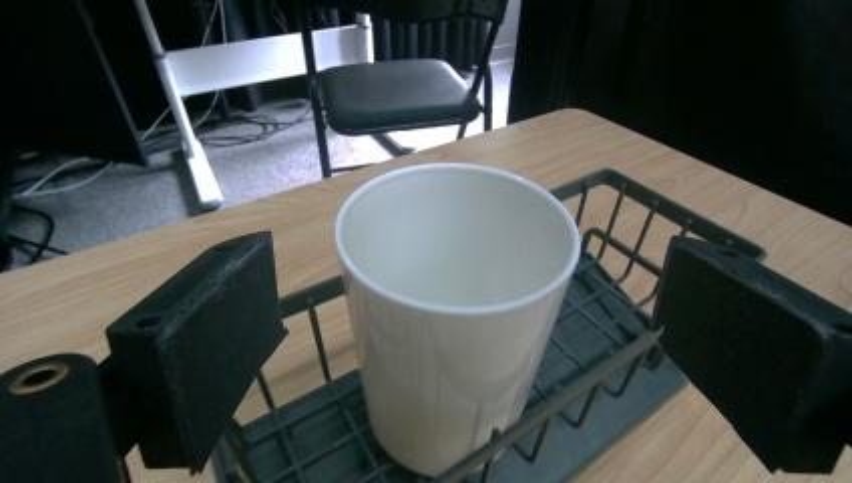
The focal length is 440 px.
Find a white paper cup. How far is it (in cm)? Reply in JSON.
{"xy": [457, 236], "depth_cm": 17.1}
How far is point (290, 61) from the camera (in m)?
1.586
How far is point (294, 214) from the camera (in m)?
0.384
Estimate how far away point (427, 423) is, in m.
0.135
